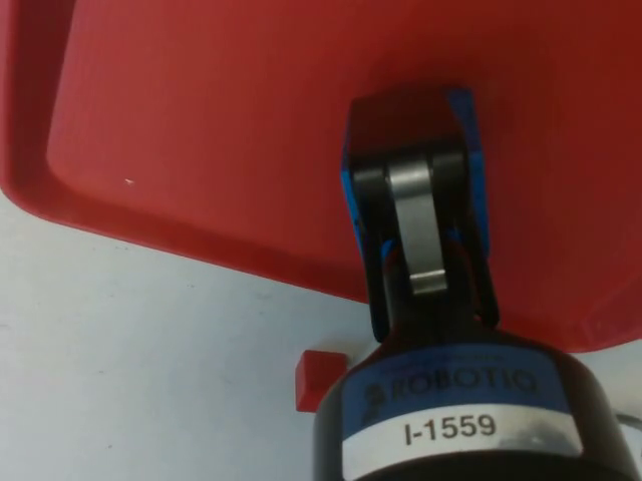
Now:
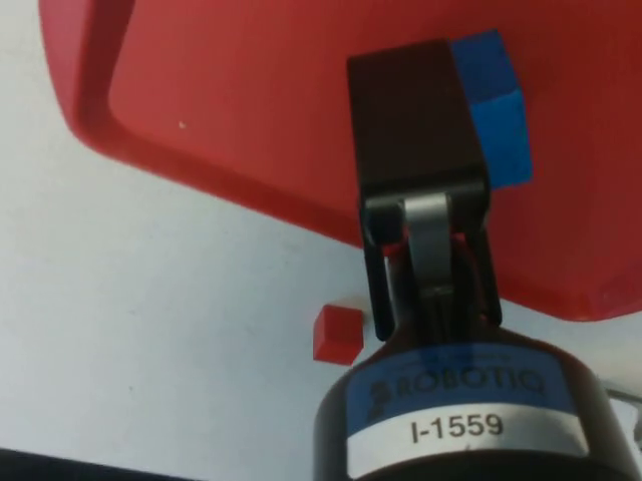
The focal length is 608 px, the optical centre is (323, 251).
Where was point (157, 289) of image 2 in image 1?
[124, 347]
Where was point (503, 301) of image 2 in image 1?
hidden
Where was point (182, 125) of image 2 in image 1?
[129, 182]
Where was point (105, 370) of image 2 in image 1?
[78, 430]
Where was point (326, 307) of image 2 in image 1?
[306, 352]
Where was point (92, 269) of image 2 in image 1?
[51, 331]
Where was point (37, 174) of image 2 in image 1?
out of view
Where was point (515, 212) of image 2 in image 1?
[499, 248]
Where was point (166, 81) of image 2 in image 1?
[106, 137]
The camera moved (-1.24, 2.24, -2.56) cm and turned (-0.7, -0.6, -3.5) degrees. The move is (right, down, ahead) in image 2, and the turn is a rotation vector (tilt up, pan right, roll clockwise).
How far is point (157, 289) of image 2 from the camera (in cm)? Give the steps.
In image 1: (124, 347)
Lens distortion: small
With the camera's turn undone = (124, 347) rotated by (0.7, 0.6, 3.5) degrees = (126, 327)
Parallax in y = 327 - 289 = 38 px
Pixels from centre = 327 - 251 = 76 px
Depth = (focal length × move down - pixels from centre × move ahead) / parallax = (608 × 2.24 - 76 × (-2.56)) / 38 = (1361.92 - (-194.56)) / 38 = 1556.48 / 38 = 41.0 cm
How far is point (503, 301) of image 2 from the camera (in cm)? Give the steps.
In image 1: hidden, so can't triangulate
Depth by eye ≈ 42.0 cm
